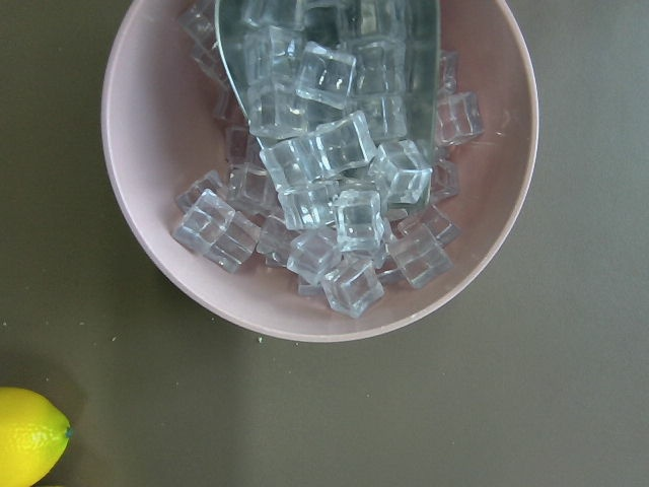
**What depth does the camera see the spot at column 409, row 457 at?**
13.2 inches

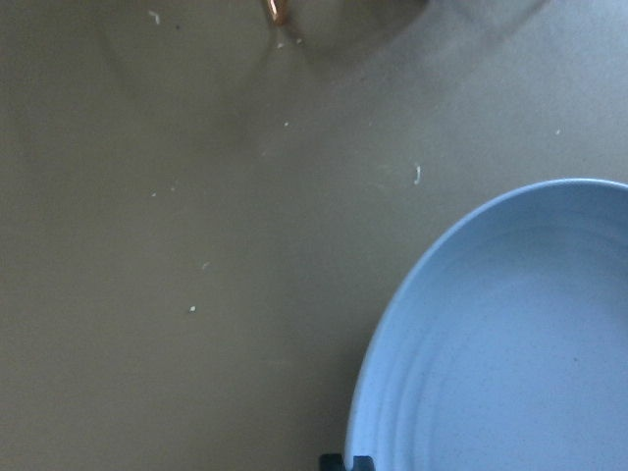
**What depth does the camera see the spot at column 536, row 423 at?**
7.9 inches

